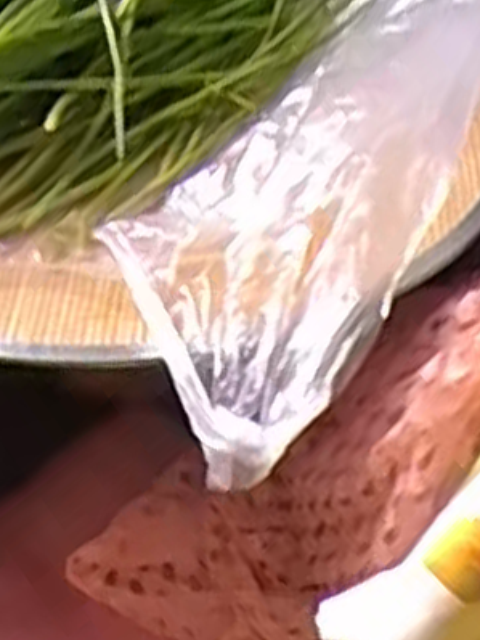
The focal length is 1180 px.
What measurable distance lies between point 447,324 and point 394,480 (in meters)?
0.068

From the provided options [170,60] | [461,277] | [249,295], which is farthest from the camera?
[170,60]

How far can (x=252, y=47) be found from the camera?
1.889ft

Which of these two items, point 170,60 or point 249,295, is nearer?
point 249,295

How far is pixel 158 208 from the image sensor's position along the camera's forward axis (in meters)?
0.495

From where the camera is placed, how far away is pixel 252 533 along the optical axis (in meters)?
0.499

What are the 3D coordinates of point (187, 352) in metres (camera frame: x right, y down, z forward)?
(-0.019, 0.012, 0.432)

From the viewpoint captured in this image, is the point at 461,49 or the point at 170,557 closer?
the point at 461,49

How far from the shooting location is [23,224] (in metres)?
0.488

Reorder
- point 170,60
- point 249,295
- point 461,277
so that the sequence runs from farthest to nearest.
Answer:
point 170,60 → point 461,277 → point 249,295

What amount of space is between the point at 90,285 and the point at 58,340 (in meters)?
0.029

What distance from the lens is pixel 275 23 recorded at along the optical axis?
1.907 ft

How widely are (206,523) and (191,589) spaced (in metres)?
0.029

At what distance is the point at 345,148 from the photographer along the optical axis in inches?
17.18

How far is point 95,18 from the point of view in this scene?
21.43 inches

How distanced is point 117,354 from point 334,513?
108 millimetres

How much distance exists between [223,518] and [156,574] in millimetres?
38

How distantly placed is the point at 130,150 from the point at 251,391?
0.151 meters

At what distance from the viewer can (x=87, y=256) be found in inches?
18.68

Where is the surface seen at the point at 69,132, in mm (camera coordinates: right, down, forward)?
(-72, -79, 507)

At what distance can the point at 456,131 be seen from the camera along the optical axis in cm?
44.4

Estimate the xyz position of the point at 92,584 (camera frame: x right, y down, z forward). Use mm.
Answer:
(-64, 114, 500)
